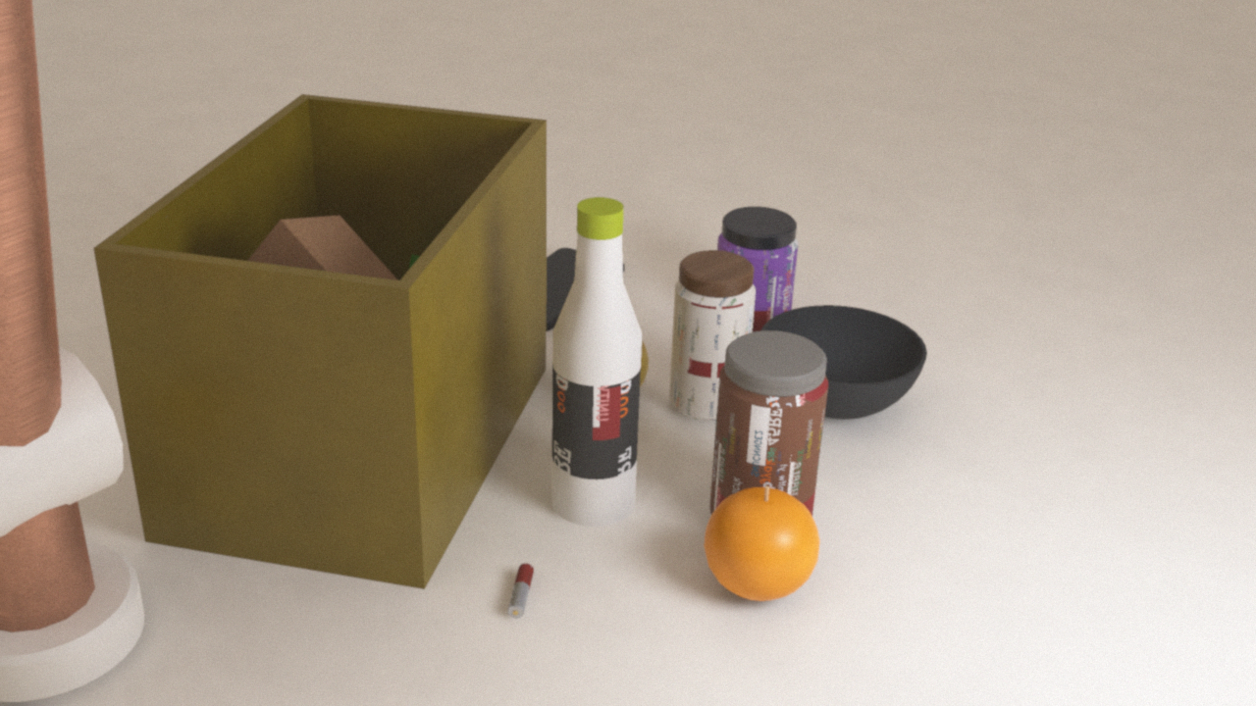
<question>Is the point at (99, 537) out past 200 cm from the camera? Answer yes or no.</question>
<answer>no</answer>
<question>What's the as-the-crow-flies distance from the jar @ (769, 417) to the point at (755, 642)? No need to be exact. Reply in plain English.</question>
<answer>The estimated distance from the point at (755, 642) to the jar @ (769, 417) is 15 cm.</answer>
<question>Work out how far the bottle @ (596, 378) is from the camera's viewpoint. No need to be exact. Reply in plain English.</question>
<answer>From where the picture was taken, the bottle @ (596, 378) is about 90 cm away.</answer>
